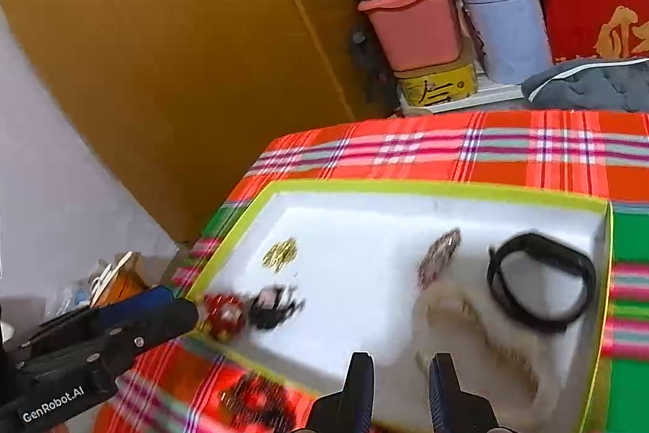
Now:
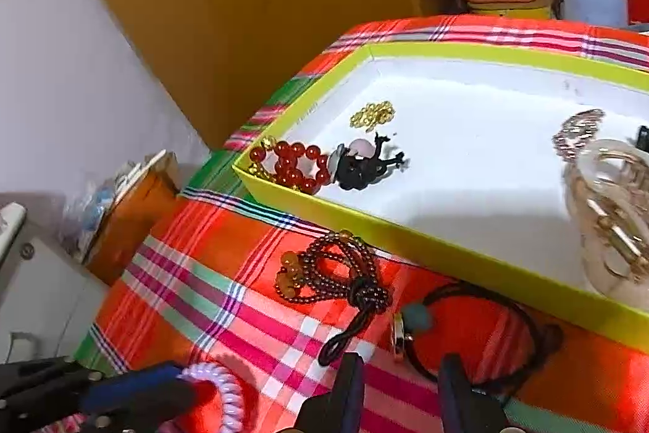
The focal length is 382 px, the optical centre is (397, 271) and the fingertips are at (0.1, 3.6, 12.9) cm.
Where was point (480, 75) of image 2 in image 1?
[365, 203]
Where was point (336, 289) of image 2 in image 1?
[257, 417]
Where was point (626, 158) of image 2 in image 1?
[456, 299]
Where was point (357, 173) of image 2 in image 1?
[264, 320]
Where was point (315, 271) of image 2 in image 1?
[243, 402]
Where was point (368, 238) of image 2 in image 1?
[275, 377]
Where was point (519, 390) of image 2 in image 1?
out of view
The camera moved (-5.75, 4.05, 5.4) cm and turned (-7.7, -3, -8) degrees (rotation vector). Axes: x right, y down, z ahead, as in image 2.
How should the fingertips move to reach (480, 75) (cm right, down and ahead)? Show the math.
Match in image 1: (365, 203)
Lens distortion: too large to triangulate
Depth by eye ≈ 23.2 cm
Right of the camera ≈ 5.7 cm
Down from the camera ≈ -13.4 cm
Offset = (right, down, depth) − fingertips = (5.7, -13.4, 23.2) − (0.1, 3.6, 12.9) = (5.6, -17.0, 10.3) cm
Is that point where the fingertips would close? no
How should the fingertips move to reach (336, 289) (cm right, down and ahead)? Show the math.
Match in image 1: (257, 417)
Lens distortion: too large to triangulate
Depth by eye ≈ 17.3 cm
Right of the camera = (x − centre x) × depth ÷ focal length = (336 − 397) × 17.3 ÷ 382 = -2.8 cm
Down from the camera = (y − centre y) × depth ÷ focal length = (289 − 271) × 17.3 ÷ 382 = 0.8 cm
Offset = (right, down, depth) − fingertips = (-2.8, 0.8, 17.3) − (0.1, 3.6, 12.9) = (-2.9, -2.8, 4.4) cm
Is that point where the fingertips would close? no
